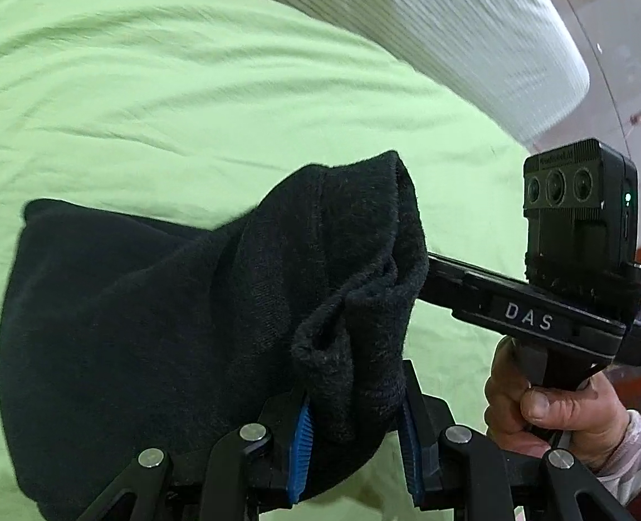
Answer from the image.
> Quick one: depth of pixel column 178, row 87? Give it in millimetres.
288 millimetres
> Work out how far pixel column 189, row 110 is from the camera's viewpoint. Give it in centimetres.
29.2 centimetres
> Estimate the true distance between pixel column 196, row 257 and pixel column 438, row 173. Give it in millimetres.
414 millimetres
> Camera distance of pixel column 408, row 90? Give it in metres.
0.508 metres
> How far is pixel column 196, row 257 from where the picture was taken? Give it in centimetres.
20.3 centimetres
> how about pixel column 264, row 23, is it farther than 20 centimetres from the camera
yes
